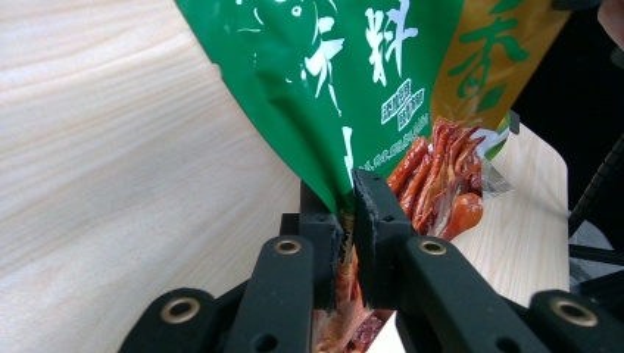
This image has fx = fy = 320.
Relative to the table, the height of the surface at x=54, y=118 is 0.0 cm.
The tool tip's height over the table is 7.3 cm.
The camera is 15.8 cm above the table.
